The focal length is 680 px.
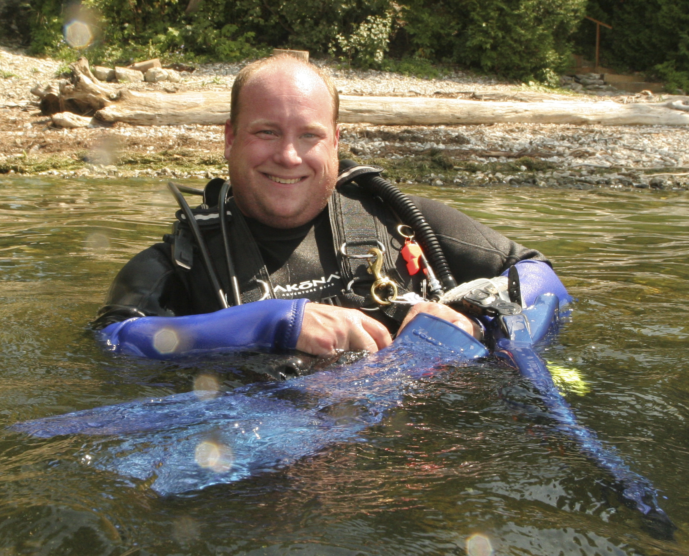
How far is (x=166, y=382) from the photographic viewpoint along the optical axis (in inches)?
90.2

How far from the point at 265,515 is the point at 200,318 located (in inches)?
40.3

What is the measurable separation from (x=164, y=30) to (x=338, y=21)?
14.6 feet

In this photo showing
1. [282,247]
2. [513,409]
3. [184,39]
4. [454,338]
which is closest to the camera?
[513,409]

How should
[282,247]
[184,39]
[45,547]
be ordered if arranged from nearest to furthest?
[45,547] < [282,247] < [184,39]

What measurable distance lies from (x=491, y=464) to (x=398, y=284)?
1.20 meters

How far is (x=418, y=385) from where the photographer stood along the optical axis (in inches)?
84.0

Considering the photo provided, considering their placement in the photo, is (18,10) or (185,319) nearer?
(185,319)

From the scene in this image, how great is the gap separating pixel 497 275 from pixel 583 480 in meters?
1.45

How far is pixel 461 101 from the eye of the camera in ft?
37.0

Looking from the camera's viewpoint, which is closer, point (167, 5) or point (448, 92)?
point (448, 92)

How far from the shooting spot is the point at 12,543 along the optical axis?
1.34 metres

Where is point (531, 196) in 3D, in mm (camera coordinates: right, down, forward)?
(2155, -934, 7855)

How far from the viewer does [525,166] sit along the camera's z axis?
30.6 feet

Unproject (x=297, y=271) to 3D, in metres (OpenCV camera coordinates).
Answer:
(-0.19, -0.02, 2.73)

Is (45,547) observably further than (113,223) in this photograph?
No

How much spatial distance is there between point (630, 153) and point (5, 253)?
8.24 metres

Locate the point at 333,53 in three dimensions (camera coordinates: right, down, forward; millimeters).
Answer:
(-260, -5535, 16812)

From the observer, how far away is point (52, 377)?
93.8 inches

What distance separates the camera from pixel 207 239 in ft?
8.93

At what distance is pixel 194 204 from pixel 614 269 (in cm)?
454

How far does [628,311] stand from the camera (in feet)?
10.8

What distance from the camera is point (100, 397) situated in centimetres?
218
